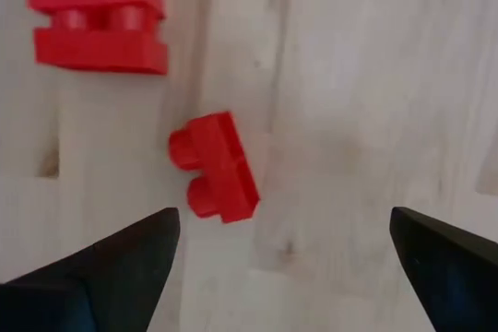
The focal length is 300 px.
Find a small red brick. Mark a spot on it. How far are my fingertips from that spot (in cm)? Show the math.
Where the fingertips would meet: at (287, 218), depth ≈ 10.9 cm
Small red brick: at (212, 168), depth ≈ 16.9 cm
Forward = object depth − fingertip depth = 16.9 − 10.9 = 6.0 cm
Right of the fingertips ≈ -3.7 cm
Down from the fingertips ≈ -1.8 cm
Distance = √(forward² + right² + down²) = √(6.0² + (-3.7)² + (-1.8)²) = 7.3 cm
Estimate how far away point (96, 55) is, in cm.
15.7
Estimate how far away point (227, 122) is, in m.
0.177
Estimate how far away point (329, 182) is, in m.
0.198
